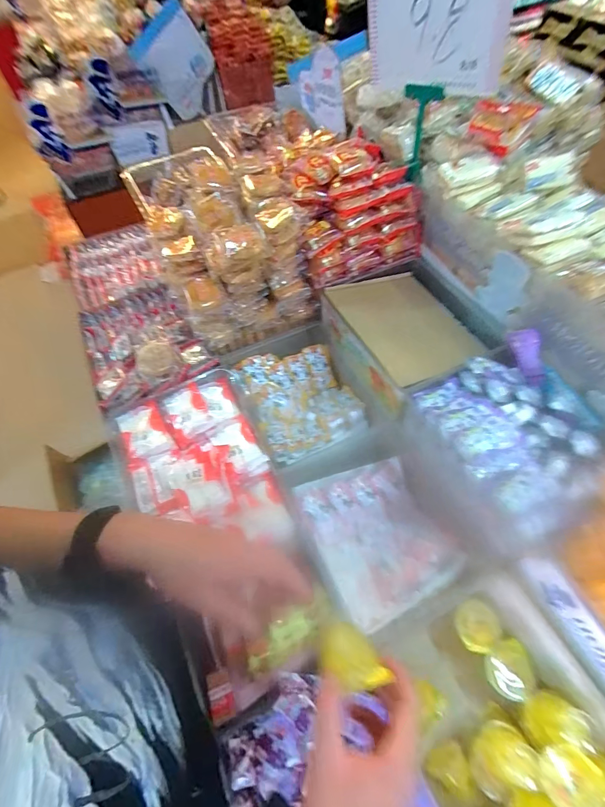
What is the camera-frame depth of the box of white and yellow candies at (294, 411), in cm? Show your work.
Opposite edges: (271, 339), (339, 472)
True size across the view ≈ 32.2 cm
Size in the image = √((339 - 271)² + (472 - 339)²) = 149 px
Focal length ≈ 370 px
Distance from the camera = focal length · true size / size in the image = 370 · 32.2 / 149 = 80.0 cm
